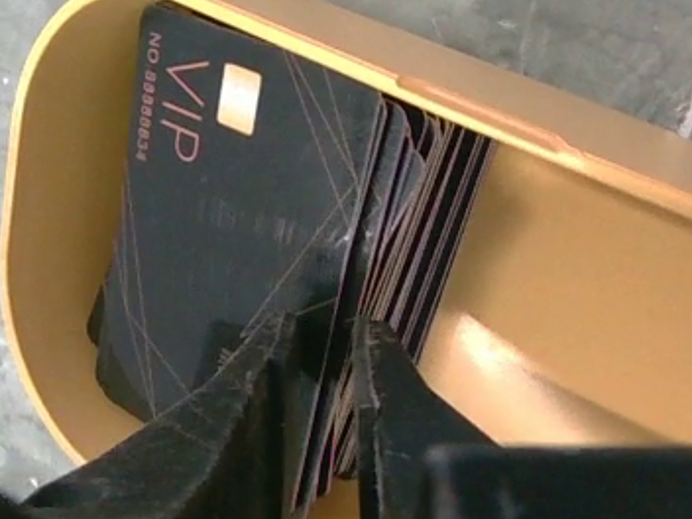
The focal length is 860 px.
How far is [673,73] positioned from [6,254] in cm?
13.4

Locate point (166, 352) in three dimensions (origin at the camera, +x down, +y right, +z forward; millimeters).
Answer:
(19, -36, 173)

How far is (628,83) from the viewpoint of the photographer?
141 mm

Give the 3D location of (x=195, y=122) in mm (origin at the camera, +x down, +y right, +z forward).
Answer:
(-25, -27, 153)

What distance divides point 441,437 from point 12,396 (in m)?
0.22

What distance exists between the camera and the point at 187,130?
6.11 inches

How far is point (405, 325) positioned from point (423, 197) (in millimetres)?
30

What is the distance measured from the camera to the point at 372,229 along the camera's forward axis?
0.456 ft

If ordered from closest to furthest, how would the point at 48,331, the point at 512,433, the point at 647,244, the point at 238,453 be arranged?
the point at 238,453 < the point at 647,244 < the point at 512,433 < the point at 48,331

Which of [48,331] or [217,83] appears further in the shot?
[48,331]

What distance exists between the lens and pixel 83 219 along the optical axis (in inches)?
7.24

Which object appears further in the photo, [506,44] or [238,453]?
[506,44]

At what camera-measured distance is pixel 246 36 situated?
0.14 meters

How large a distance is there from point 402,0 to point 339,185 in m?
0.05

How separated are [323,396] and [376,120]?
5.1 cm

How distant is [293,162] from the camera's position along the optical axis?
5.61 inches

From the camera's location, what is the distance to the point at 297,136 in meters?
0.14

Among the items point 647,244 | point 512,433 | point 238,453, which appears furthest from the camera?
point 512,433

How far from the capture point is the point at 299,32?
12.7cm

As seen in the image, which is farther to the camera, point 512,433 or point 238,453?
point 512,433

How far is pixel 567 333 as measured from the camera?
0.15 metres

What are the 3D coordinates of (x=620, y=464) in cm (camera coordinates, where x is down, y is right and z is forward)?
(0.8, 1.1, 3.4)

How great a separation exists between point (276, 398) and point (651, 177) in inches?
2.09
